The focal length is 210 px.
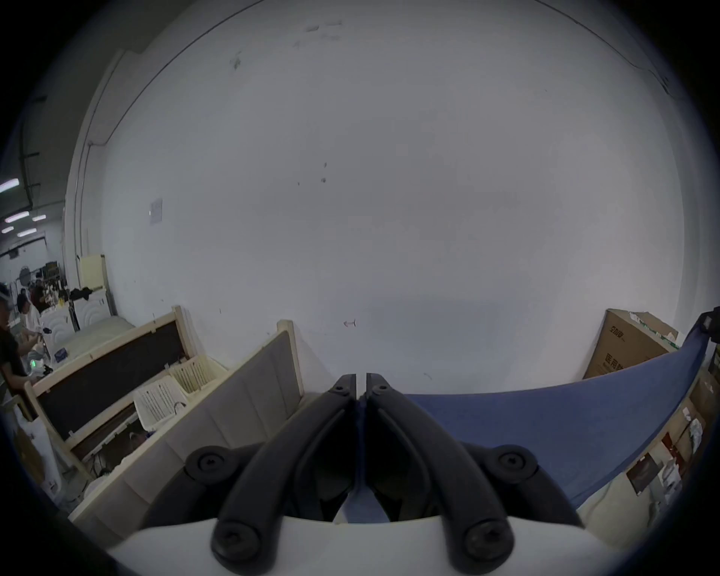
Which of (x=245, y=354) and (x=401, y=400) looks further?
(x=245, y=354)

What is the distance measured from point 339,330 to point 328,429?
0.792 meters

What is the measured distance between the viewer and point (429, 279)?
0.725 meters

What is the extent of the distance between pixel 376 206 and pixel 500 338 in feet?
2.281

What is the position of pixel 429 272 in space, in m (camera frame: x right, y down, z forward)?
(0.243, -0.056, 0.718)

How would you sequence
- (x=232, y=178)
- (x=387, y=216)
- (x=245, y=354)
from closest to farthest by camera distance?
(x=387, y=216) → (x=232, y=178) → (x=245, y=354)

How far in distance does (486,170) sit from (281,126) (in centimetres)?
81.0

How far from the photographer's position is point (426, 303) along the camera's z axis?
747 mm

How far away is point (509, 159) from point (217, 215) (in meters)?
1.261

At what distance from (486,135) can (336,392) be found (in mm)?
863

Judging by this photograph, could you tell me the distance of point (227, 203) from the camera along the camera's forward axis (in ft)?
2.687

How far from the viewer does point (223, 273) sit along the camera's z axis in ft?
3.008

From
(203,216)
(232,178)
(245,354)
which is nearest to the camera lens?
(232,178)

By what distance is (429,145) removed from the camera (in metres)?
0.596

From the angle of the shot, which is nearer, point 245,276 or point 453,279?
point 453,279

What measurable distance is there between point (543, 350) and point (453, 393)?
45.5 cm

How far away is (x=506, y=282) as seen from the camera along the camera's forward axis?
26.10 inches

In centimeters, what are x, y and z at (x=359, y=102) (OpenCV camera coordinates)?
(-0.5, -69.4, 59.3)

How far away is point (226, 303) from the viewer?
3.139 ft

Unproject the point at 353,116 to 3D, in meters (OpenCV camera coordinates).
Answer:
(-0.024, -0.632, 0.617)

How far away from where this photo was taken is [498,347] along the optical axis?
725 mm

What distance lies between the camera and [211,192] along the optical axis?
2.707 ft

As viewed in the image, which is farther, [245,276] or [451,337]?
[245,276]
